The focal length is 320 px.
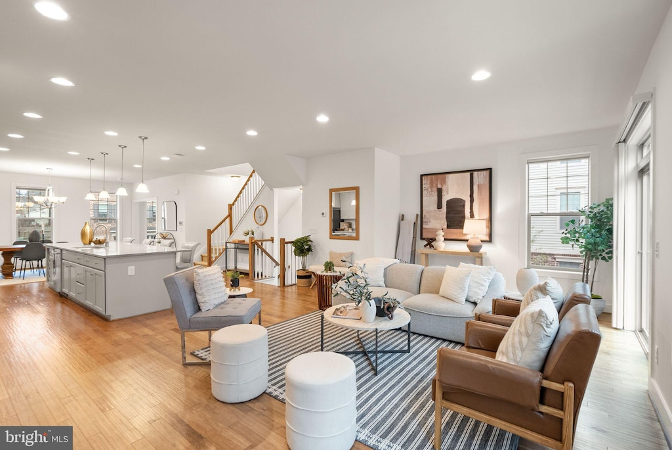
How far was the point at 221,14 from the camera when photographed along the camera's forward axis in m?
2.05

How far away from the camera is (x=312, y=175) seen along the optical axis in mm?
6742

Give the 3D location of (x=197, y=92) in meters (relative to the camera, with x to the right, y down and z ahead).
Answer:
(-1.43, -1.37, 3.30)

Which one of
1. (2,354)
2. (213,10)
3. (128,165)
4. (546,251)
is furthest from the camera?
(128,165)

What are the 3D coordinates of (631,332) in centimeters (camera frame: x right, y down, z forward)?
(359, 131, 387)

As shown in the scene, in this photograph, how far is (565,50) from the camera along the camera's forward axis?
252 cm

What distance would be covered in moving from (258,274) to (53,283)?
394cm

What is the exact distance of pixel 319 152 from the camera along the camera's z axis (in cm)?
622

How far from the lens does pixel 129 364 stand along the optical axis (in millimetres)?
3004

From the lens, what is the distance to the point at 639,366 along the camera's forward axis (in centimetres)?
299

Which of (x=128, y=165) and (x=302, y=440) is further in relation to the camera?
(x=128, y=165)

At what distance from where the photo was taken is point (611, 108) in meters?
3.82

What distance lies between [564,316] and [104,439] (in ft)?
9.96

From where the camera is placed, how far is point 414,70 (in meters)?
2.83

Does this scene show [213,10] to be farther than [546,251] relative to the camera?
No

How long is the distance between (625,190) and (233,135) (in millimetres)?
5337

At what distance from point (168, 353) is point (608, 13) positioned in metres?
4.55

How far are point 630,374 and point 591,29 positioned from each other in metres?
2.91

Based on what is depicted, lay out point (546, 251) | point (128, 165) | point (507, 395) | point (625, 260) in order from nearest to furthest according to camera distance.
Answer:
point (507, 395), point (625, 260), point (546, 251), point (128, 165)

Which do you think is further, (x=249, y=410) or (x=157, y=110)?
(x=157, y=110)

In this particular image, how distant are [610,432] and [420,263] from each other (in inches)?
167

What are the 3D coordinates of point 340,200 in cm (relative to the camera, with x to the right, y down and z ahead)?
(8, -49, 631)

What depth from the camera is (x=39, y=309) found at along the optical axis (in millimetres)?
4867
